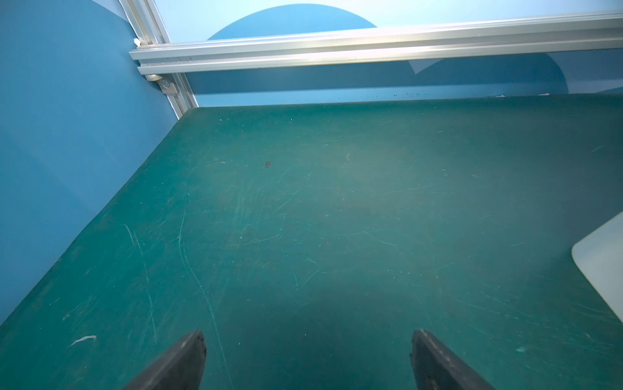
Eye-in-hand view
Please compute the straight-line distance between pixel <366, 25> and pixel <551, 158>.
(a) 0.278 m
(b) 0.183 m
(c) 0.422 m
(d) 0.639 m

(a) 0.278 m

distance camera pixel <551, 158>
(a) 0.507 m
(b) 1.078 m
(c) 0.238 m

(c) 0.238 m

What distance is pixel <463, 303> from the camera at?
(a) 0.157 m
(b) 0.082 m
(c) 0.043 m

(a) 0.157 m

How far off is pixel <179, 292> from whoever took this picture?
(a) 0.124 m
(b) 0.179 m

(b) 0.179 m

